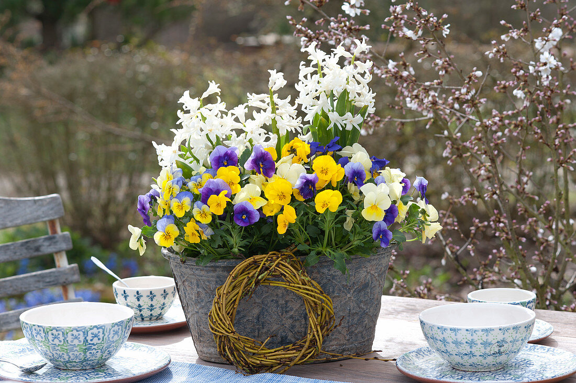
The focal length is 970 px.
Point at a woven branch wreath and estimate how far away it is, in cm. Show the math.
Location: (245, 287)
Endpoints: (230, 362), (304, 270)
Span in pixels = √((304 - 230)² + (362 - 270)²) = 118 px
True span ≈ 15.9 cm
Distance = focal length × true span / span in pixels = 970 × 15.9 / 118 = 130.7 cm
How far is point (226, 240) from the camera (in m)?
1.34
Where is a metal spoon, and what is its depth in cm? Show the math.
Location: (107, 269)
Endpoints: (90, 257), (129, 286)
Span in pixels = √((129 - 90)² + (286 - 257)²) = 49 px
True span ≈ 7.7 cm
Distance = focal length × true span / span in pixels = 970 × 7.7 / 49 = 152.4 cm
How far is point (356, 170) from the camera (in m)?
1.32
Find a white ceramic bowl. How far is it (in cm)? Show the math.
Location: (477, 333)
Endpoints: (422, 331), (531, 331)
Span in pixels = 531 - 422 = 109 px
True span ≈ 14.3 cm
Distance = focal length × true span / span in pixels = 970 × 14.3 / 109 = 127.3 cm
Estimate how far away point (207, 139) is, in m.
1.38
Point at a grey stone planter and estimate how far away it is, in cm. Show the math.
Location: (286, 303)
Endpoints: (183, 303), (379, 303)
Span in pixels = 379 - 183 = 196 px
True span ≈ 27.8 cm
Distance = focal length × true span / span in pixels = 970 × 27.8 / 196 = 137.6 cm
